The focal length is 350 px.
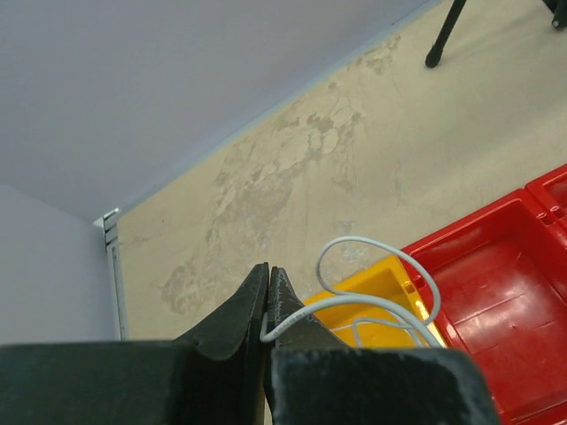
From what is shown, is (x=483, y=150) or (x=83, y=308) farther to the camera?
(x=83, y=308)

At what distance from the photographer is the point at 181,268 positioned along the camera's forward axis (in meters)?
0.512

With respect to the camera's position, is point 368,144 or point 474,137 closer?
point 474,137

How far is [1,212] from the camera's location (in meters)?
0.506

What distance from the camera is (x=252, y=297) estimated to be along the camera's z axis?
10.2 cm

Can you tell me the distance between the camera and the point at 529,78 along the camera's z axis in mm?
410

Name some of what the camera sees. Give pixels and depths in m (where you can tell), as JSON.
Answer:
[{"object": "yellow bin", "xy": [376, 328], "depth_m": 0.362}, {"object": "white cable", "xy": [372, 301]}]

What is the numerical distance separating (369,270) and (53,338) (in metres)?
0.441

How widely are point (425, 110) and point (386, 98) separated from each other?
0.060 meters

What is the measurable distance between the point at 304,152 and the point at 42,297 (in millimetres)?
429

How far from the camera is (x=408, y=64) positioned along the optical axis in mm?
493

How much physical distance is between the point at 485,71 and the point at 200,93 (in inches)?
15.79

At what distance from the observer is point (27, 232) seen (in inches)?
20.60

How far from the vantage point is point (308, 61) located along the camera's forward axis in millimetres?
555

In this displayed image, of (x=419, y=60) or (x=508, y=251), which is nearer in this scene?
(x=508, y=251)

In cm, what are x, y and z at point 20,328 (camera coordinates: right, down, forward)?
(-34.4, 14.5, 43.7)

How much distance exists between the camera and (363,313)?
375 mm

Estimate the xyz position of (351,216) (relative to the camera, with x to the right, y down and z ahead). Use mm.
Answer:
(78, 2, 433)
